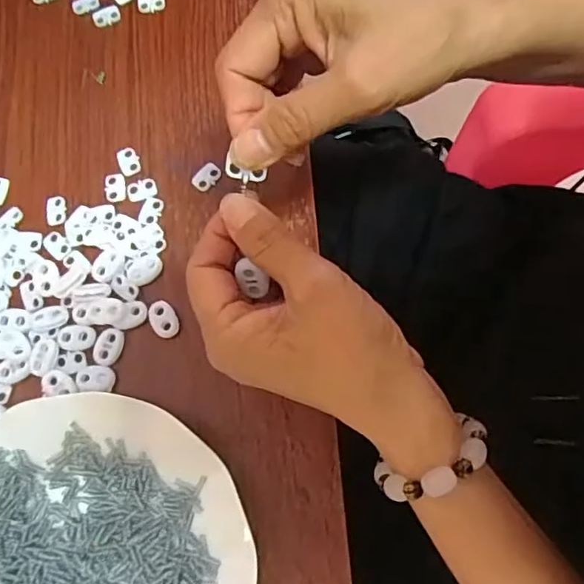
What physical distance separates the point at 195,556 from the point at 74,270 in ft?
0.59

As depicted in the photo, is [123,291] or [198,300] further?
[123,291]

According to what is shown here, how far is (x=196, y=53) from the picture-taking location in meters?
0.39

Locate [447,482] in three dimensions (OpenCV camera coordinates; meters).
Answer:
(0.061, 0.075, 0.221)

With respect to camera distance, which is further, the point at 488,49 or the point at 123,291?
the point at 123,291

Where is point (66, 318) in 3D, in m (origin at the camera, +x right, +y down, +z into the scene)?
(-0.136, 0.016, 0.341)

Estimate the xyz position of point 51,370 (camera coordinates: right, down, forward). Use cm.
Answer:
(-14.1, 4.6, 33.2)

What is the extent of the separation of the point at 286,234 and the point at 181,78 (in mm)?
201

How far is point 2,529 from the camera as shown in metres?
0.30

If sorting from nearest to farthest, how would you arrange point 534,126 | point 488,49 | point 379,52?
point 379,52 < point 488,49 < point 534,126

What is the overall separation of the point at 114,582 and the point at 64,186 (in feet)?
0.78

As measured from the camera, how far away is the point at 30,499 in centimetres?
31.2

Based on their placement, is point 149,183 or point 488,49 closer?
point 488,49

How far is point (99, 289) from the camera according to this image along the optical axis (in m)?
0.34

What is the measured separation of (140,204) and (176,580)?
219 millimetres

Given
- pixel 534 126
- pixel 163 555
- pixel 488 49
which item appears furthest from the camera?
pixel 534 126

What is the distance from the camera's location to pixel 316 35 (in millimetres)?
233

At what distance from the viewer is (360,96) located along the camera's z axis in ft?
0.74

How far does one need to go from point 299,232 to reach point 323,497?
15.8 cm

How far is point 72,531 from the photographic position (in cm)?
30.8

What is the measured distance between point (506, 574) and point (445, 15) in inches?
9.22

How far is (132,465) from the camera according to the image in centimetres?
31.1

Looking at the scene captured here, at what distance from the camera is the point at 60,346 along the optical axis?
0.34 meters
